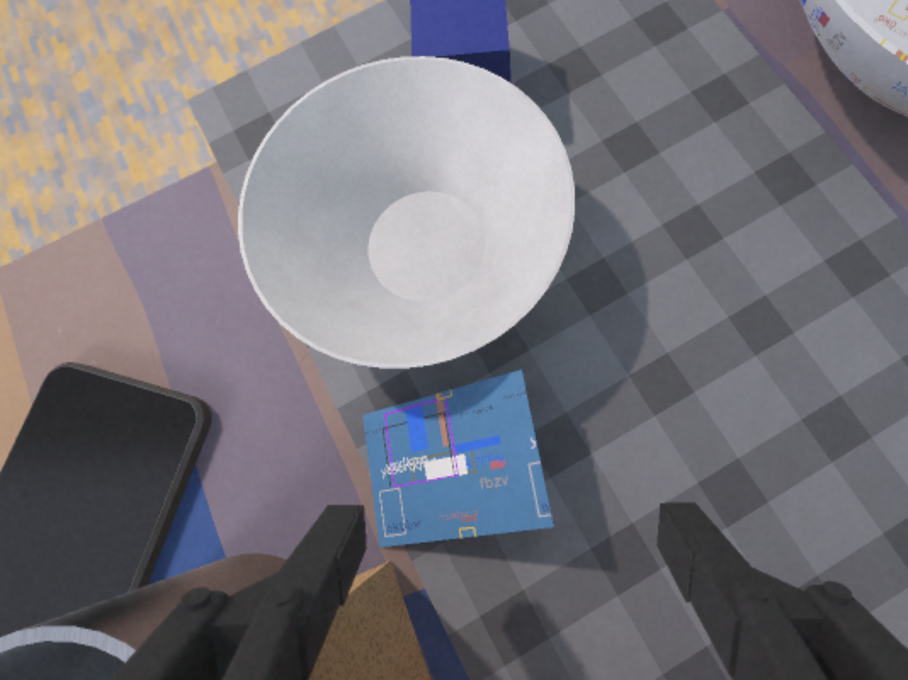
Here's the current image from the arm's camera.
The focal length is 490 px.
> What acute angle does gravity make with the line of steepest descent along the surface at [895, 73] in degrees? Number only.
23
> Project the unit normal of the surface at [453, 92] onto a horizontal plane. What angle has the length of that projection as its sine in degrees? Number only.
49
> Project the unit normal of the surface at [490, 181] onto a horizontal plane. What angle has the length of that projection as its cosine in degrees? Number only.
41
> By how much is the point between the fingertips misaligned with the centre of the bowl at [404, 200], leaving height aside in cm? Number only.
11
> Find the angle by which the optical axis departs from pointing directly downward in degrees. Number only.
15
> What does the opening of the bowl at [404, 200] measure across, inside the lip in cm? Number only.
11
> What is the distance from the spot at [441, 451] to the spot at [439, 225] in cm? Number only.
9
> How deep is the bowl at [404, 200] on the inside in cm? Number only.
4
